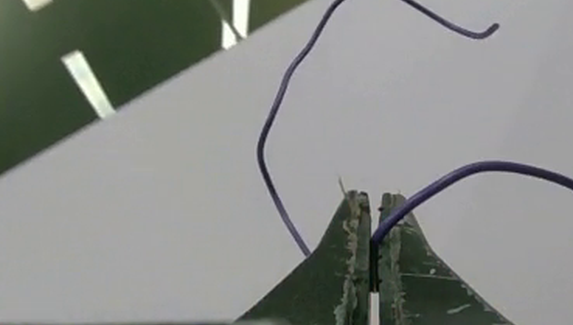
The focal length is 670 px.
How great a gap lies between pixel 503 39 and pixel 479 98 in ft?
0.275

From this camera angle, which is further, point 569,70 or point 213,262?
point 569,70

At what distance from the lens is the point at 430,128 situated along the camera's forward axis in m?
0.763

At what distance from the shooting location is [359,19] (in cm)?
77.0

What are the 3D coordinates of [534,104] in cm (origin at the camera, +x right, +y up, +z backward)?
(30.1, 6.9, -78.0)

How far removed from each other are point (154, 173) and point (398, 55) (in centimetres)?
30.2

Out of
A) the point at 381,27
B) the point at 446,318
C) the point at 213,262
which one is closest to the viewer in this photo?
the point at 446,318

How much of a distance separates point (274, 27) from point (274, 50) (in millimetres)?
27

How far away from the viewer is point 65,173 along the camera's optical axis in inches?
28.34

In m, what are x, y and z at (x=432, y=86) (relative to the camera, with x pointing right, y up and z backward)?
(0.172, 0.089, -0.770)

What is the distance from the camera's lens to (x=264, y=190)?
2.414ft

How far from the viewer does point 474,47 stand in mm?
782

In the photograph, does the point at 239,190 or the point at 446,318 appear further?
the point at 239,190

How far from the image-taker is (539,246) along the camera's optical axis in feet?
2.474

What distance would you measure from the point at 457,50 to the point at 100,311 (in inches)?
19.00

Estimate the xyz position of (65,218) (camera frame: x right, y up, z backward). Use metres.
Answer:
(-0.218, -0.055, -0.713)

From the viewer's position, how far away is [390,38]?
77.2 centimetres

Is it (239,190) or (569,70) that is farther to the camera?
(569,70)

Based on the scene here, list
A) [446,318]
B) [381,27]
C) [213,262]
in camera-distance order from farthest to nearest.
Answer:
[381,27] > [213,262] > [446,318]

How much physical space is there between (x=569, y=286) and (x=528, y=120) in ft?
0.656

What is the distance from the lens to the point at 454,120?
2.517ft

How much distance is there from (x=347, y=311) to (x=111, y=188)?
662 millimetres

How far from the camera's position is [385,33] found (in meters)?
0.772
